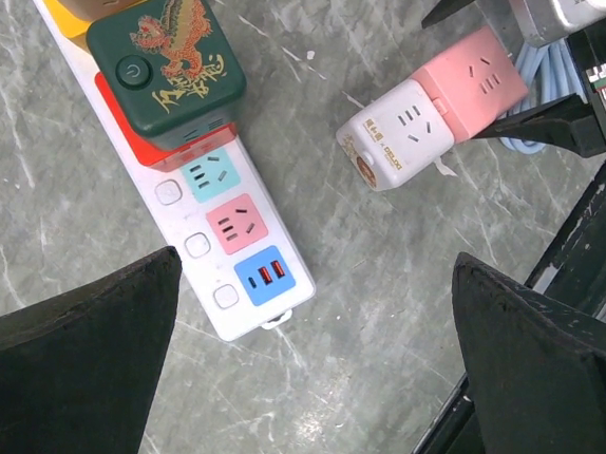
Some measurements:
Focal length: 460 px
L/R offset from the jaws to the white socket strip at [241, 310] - 6.2 centimetres left.
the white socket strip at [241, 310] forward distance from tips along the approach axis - 6.6 centimetres.
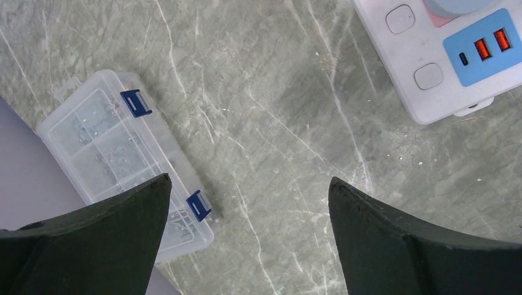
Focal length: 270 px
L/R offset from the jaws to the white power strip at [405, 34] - 9.9 centimetres right.
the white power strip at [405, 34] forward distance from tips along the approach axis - 8.6 centimetres.
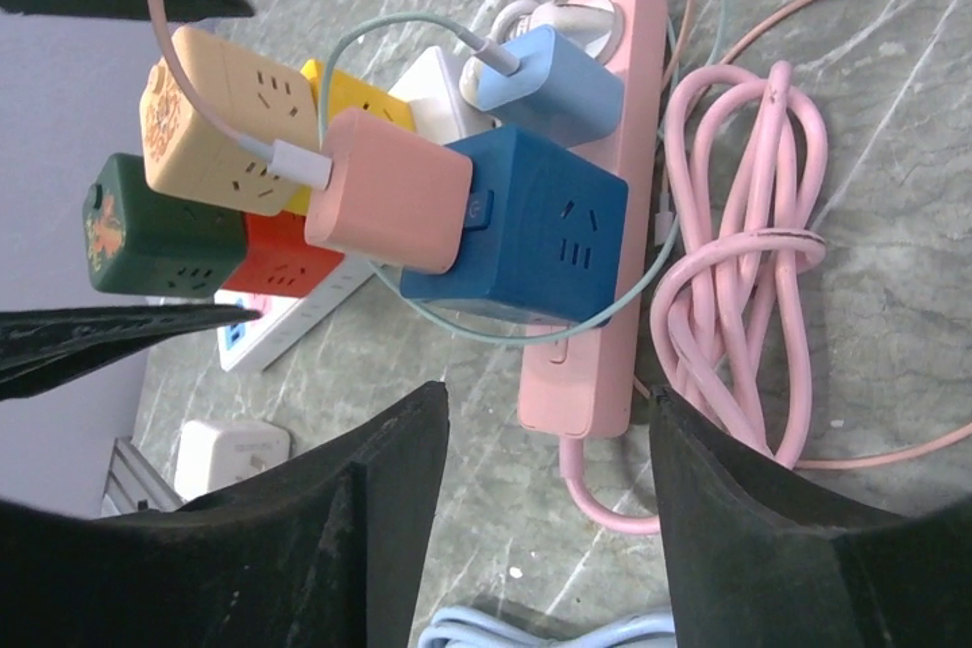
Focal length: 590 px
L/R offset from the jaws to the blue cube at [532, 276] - 0.7 centimetres left.
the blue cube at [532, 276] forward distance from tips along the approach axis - 5.6 centimetres.
